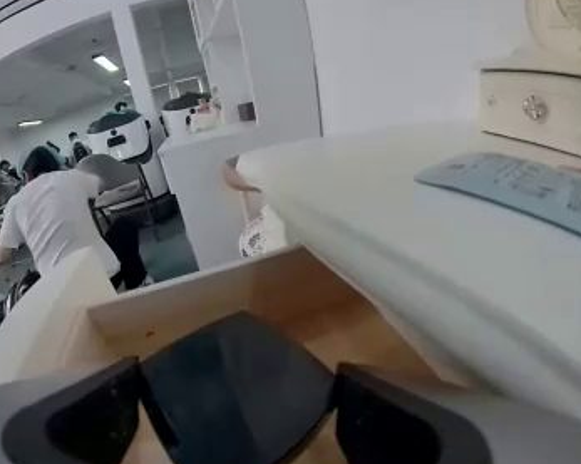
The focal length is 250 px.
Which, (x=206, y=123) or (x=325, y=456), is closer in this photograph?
(x=325, y=456)

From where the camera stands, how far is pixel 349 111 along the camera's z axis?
0.763 metres

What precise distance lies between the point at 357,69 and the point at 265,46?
320 mm

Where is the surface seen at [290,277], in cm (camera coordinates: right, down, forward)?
(0.0, 3.9, 21.6)

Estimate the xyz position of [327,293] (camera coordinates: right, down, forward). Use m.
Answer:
(0.036, 0.058, 0.238)

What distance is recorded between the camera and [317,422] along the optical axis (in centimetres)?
8.7

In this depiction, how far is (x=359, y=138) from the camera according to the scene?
0.309 m

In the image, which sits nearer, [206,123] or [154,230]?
[206,123]

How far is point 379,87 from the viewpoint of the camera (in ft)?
2.008

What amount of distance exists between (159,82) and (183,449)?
402.5 cm

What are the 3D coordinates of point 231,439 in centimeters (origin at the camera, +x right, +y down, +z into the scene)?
(-1.9, 7.8, 7.6)

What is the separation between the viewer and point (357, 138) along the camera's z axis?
31.2cm

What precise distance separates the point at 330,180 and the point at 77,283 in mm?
220

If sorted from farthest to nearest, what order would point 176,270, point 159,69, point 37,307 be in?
1. point 159,69
2. point 176,270
3. point 37,307

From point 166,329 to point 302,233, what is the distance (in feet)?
0.482

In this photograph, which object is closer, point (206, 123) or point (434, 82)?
point (434, 82)

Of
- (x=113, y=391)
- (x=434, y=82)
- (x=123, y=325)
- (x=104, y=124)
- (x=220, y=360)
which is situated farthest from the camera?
(x=104, y=124)

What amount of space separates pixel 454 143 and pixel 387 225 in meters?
0.200

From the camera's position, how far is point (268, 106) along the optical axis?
2.716 feet

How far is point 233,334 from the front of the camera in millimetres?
110

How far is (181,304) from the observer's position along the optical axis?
18.7 centimetres

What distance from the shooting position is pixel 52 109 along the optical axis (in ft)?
8.250

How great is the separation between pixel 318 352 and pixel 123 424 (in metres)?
0.162
